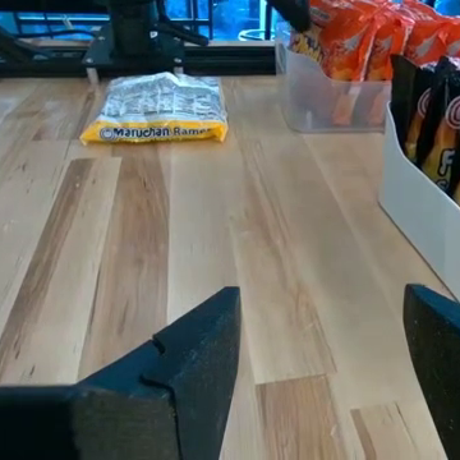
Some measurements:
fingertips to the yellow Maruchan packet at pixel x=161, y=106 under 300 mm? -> no
